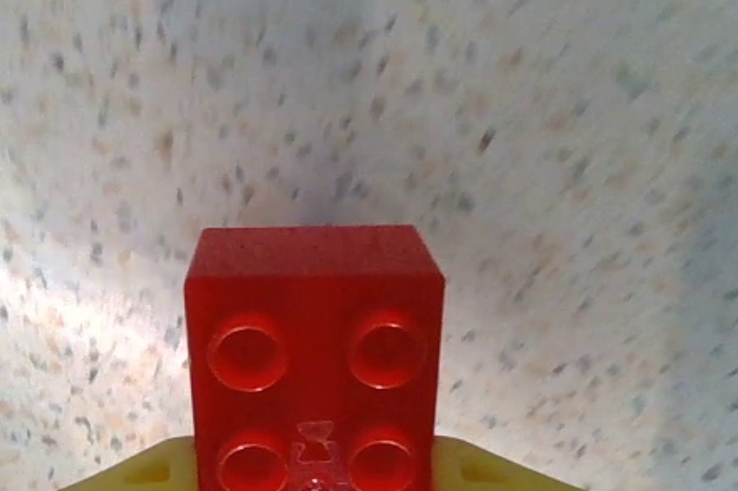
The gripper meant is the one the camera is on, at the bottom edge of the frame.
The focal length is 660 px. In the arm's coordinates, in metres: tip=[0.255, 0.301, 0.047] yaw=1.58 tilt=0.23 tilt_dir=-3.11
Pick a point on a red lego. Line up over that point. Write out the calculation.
Red lego: pixel (314, 396)
Spot straight below the gripper: (317, 478)
Error right in the picture ≈ 0.000 m
Error up in the picture ≈ 0.018 m
Picture right, in the arm's axes = (cos(yaw), sin(yaw)) = (cos(1.58), sin(1.58)) = (-0.009, 1.000)
Picture up, in the arm's axes = (-sin(yaw), cos(yaw)) = (-1.000, -0.009)
Move = error right × picture right + error up × picture up = 0.000 × (-0.009, 1.000) + 0.018 × (-1.000, -0.009) = (-0.018, 0.000) m
Target = tip + move = (0.255, 0.301) + (-0.018, 0.000) = (0.237, 0.301) m
Distance to move = √((-0.018)² + 0.000²) = 0.018 m
Lined up to begin with (within 0.02 m)? 0.018 < 0.02, so yes
